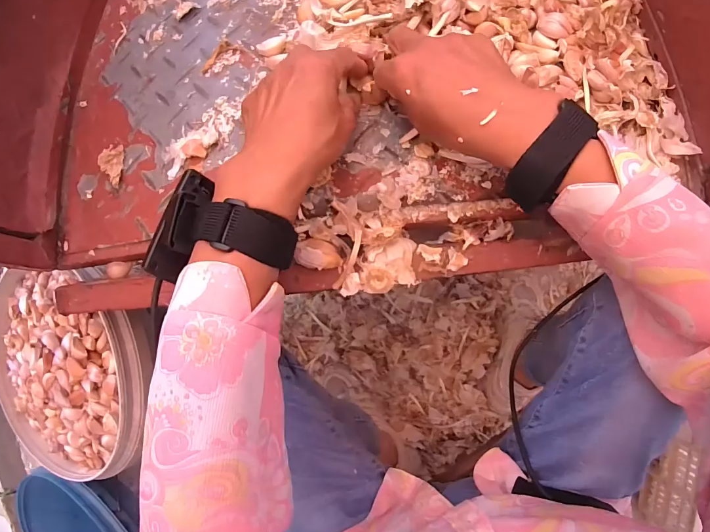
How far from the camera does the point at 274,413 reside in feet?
0.777

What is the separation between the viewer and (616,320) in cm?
25.9

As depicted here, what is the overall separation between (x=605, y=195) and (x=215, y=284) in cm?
20.5

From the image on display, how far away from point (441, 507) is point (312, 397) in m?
0.170

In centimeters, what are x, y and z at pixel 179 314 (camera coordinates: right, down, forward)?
(-9.2, 2.5, 19.5)

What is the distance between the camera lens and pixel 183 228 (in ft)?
0.751

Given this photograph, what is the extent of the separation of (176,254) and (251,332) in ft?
0.242

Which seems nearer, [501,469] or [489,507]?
[489,507]

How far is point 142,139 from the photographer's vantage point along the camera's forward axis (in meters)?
0.323

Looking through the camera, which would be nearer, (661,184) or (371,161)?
(661,184)

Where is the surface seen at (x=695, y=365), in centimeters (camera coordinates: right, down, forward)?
(19.8, 6.1, 17.0)

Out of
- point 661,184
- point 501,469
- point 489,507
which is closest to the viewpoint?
point 661,184

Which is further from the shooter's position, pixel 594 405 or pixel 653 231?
pixel 594 405

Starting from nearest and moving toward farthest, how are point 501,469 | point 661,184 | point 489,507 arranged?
1. point 661,184
2. point 489,507
3. point 501,469

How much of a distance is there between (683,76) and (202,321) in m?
0.432

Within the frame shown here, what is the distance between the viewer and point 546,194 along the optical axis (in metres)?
0.199

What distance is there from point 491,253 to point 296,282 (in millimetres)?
152

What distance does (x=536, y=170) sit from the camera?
19.1 cm

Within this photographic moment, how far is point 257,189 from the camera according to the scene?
20.7cm

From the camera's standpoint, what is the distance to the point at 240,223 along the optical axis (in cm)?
19.9

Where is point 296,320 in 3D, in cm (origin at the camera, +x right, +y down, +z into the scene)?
(-10.7, 9.8, 72.4)

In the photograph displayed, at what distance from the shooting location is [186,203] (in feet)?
0.740

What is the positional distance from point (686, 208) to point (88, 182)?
463mm
